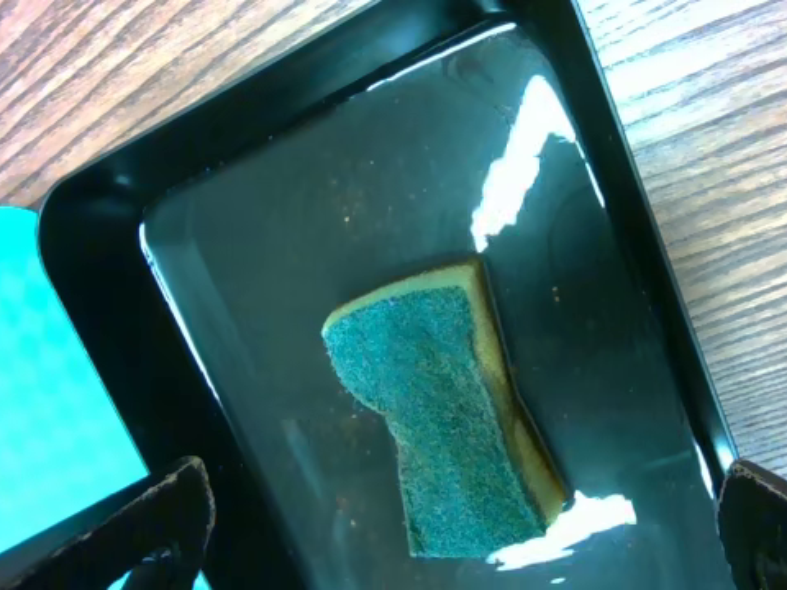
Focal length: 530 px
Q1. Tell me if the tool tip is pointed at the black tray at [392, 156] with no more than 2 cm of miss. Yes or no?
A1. No

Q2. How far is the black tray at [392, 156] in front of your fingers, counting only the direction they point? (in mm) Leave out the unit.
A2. 115

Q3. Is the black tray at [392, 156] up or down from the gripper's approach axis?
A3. up

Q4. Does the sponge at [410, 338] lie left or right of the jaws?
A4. left

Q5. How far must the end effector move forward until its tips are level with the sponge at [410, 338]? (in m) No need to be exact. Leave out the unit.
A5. 0.07

